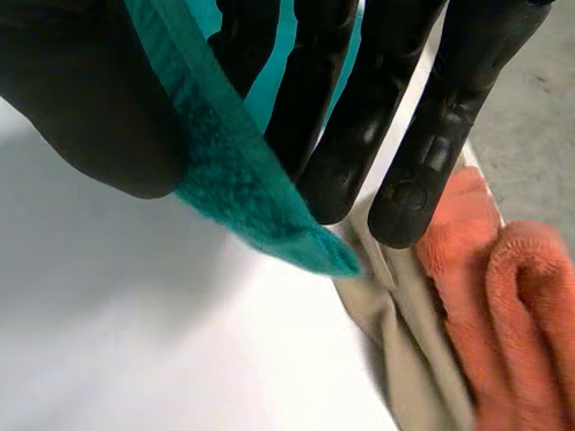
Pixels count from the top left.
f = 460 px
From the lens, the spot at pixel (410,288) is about 278 millimeters away.
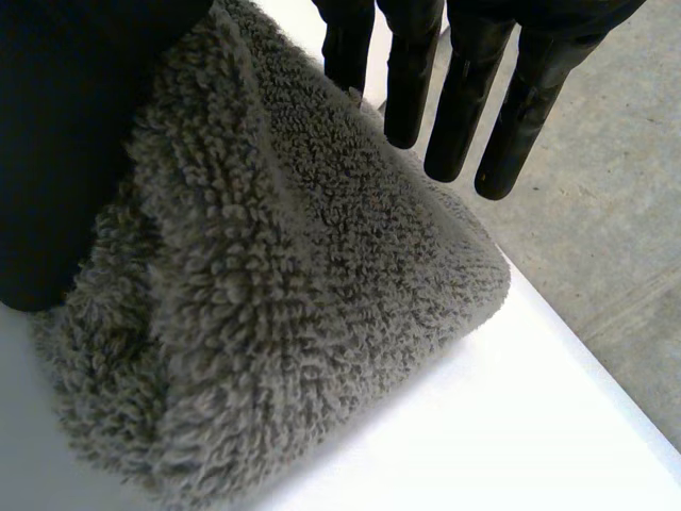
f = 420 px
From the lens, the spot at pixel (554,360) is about 364 millimeters away.
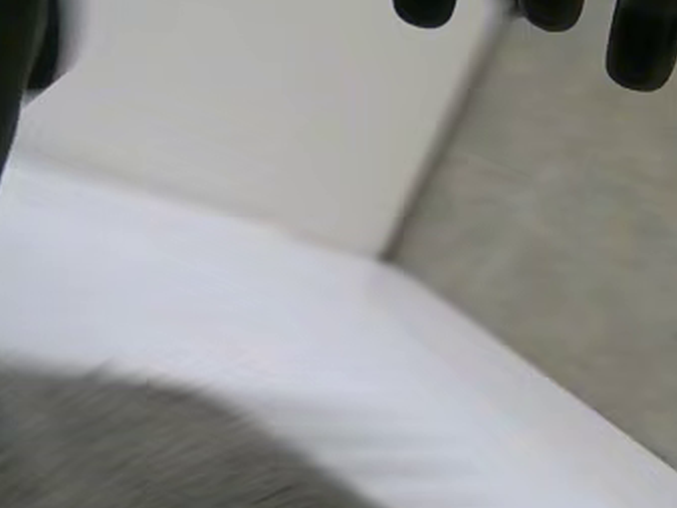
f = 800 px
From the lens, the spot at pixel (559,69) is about 806 millimeters away.
